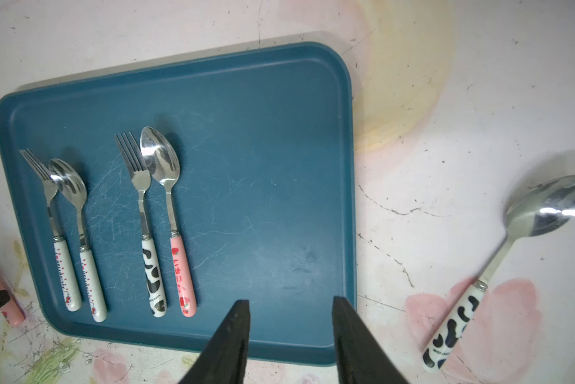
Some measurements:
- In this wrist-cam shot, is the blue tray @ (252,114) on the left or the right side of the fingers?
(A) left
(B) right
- (A) left
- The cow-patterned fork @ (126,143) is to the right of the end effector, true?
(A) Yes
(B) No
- (B) No
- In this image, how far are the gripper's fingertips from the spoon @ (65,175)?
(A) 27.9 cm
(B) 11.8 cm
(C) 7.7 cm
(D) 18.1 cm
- (A) 27.9 cm
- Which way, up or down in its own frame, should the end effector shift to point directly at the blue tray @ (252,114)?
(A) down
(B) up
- (B) up
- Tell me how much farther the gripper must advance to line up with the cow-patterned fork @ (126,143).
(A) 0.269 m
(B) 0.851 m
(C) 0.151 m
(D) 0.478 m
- (C) 0.151 m
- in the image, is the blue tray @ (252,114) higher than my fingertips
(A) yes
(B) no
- (A) yes
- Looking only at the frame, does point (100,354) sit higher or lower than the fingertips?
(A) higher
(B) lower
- (B) lower
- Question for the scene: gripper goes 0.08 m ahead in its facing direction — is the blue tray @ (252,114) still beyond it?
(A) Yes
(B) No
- (A) Yes
